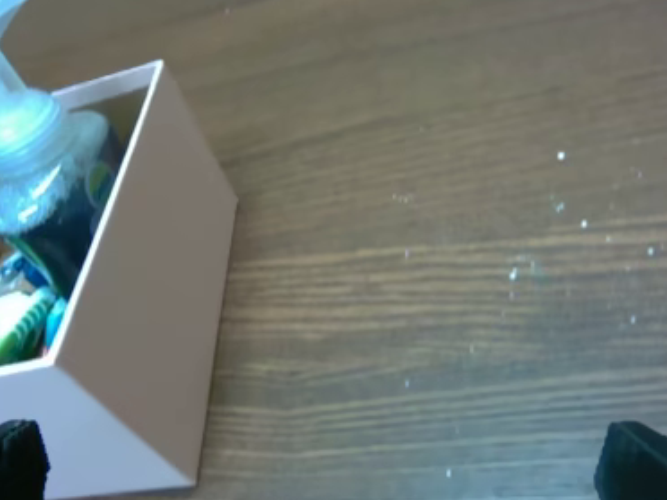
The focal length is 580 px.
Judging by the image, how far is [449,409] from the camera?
240 millimetres

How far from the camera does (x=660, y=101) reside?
328 mm

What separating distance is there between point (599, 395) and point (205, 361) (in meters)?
0.173

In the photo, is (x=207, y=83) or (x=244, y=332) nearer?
(x=244, y=332)

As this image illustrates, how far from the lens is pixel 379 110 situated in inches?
15.67

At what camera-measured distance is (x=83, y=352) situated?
0.188 metres

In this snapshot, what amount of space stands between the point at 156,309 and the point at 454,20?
338 millimetres

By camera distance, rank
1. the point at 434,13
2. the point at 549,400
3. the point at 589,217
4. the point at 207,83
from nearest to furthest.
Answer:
1. the point at 549,400
2. the point at 589,217
3. the point at 434,13
4. the point at 207,83

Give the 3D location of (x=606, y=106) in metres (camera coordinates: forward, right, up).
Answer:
(0.338, 0.157, 0.083)

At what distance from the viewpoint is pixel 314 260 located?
0.318 m

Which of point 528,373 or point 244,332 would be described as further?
point 244,332

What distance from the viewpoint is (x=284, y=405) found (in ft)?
0.860

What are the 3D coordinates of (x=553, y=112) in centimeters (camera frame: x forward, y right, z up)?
(34.8, 13.0, 8.2)

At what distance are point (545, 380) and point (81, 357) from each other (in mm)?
176

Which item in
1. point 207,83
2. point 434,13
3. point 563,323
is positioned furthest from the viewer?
point 207,83

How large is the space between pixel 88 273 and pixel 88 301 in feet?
0.033

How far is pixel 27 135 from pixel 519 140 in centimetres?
25.7

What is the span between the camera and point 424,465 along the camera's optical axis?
0.228 metres

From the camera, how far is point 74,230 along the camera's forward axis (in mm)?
261

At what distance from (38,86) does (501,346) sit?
0.566 m

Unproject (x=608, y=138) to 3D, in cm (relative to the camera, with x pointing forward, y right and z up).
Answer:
(32.0, 15.0, 6.1)

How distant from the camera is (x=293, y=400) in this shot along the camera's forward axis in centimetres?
26.3

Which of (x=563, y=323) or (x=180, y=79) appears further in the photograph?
(x=180, y=79)
